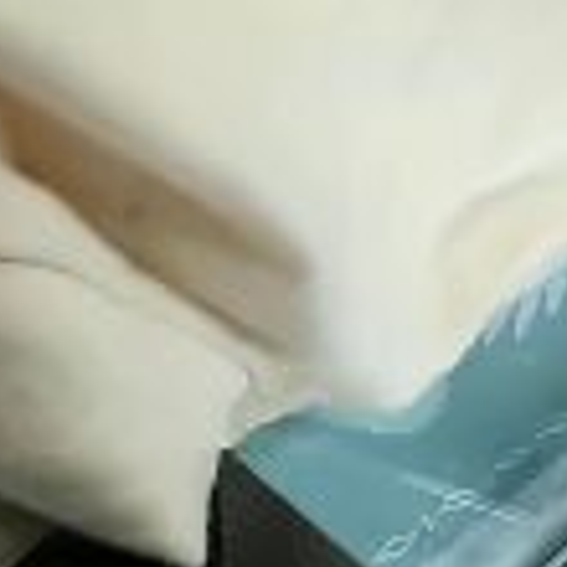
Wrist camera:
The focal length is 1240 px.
**Question:** Nearer to camera: the spot at pixel column 533, row 512, or the spot at pixel column 399, row 404? Reply in plain English.
**Answer:** Of the two, the spot at pixel column 533, row 512 and the spot at pixel column 399, row 404, the one nearest the camera is the spot at pixel column 399, row 404.

**Question:** How much distance separates the camera from the spot at pixel column 564, row 497? Reply in plain English.
**Answer:** The spot at pixel column 564, row 497 lies at roughly 463 millimeters from the camera.

**Question:** For the spot at pixel column 327, row 476 and the spot at pixel column 481, row 559, which is farther from the camera? Reply in plain English.
**Answer:** Between the spot at pixel column 327, row 476 and the spot at pixel column 481, row 559, the object deeper in the scene is the spot at pixel column 481, row 559.

**Question:** Tell me how far into the scene the spot at pixel column 445, row 497 sits, measured from the camera. Reply in plain English.
**Answer:** The z-distance from the camera to the spot at pixel column 445, row 497 is 366 millimeters.

